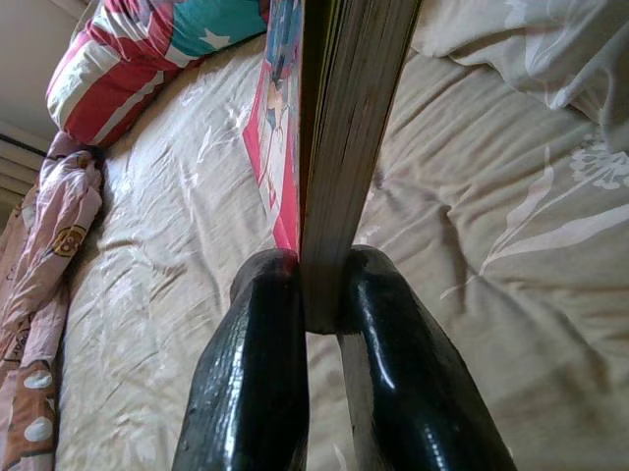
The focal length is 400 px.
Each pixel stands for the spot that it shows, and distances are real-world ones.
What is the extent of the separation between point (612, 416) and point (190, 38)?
0.85m

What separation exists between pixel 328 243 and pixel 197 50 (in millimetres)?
857

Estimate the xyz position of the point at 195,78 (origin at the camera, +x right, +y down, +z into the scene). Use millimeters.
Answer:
(-261, -343, 879)

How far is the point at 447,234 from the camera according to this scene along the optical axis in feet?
1.08

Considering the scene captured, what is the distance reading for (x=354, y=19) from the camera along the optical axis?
0.201 ft

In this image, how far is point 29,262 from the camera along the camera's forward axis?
0.91 meters

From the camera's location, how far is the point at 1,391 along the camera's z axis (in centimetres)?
78.3

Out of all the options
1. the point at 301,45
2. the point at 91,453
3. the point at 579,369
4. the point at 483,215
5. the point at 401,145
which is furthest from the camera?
the point at 91,453

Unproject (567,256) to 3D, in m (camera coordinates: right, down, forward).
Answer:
(0.171, 0.017, 0.258)

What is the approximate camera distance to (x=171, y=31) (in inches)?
30.77

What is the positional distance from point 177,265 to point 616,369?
22.31 inches

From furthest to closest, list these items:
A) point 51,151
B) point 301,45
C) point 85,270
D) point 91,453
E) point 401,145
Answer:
point 51,151 > point 85,270 > point 91,453 > point 401,145 > point 301,45

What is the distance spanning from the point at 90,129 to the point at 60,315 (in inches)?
19.39

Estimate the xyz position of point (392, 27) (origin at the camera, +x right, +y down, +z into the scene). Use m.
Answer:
(0.013, -0.033, 0.063)

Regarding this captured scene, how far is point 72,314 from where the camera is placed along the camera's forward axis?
33.20 inches

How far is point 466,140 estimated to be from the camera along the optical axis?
1.153 feet

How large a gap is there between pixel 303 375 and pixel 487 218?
0.941ft

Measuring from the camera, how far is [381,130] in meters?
0.07

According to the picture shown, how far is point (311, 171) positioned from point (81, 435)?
0.74 meters

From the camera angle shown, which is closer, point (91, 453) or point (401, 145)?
point (401, 145)

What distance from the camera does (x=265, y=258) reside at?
0.08m

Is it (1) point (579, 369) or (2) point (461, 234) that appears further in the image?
(2) point (461, 234)

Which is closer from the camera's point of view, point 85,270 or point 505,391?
point 505,391
